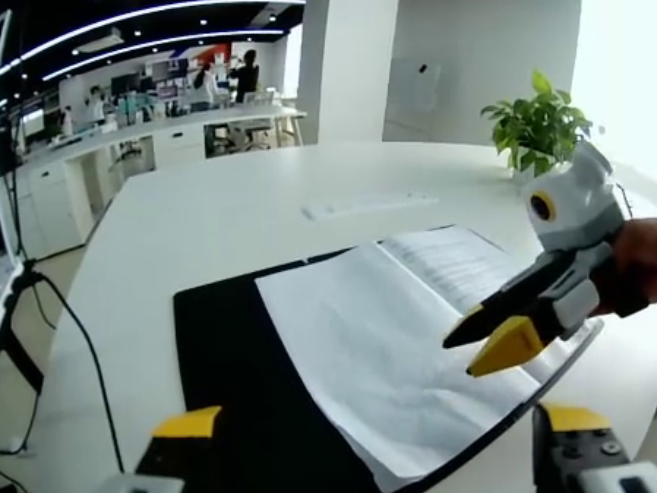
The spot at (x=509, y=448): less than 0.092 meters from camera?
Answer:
No
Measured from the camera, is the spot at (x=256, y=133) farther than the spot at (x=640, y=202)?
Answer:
Yes
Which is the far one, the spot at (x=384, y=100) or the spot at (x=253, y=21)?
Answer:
spot at (x=253, y=21)
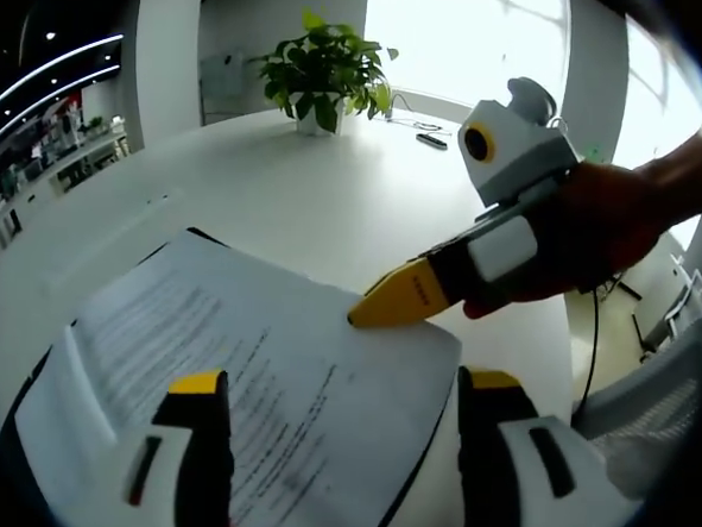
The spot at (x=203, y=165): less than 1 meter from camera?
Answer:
Yes
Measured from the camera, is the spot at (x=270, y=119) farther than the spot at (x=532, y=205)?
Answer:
Yes
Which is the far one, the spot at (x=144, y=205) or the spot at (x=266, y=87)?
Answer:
spot at (x=266, y=87)
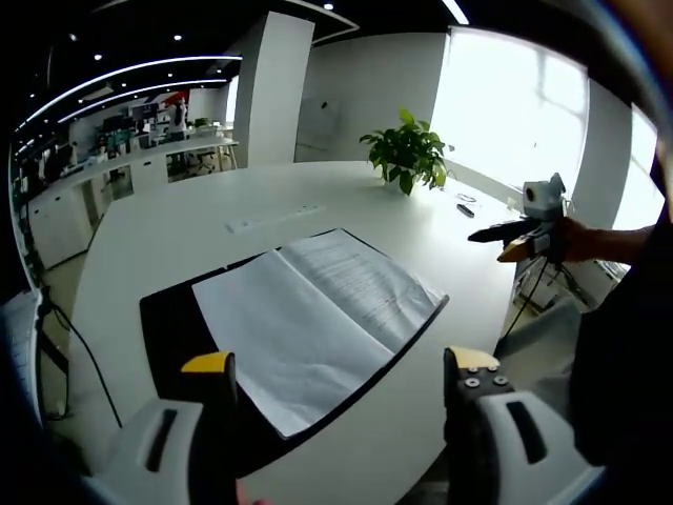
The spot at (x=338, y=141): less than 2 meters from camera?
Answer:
No
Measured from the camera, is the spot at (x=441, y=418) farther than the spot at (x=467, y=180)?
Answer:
No
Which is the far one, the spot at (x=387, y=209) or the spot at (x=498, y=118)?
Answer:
spot at (x=498, y=118)
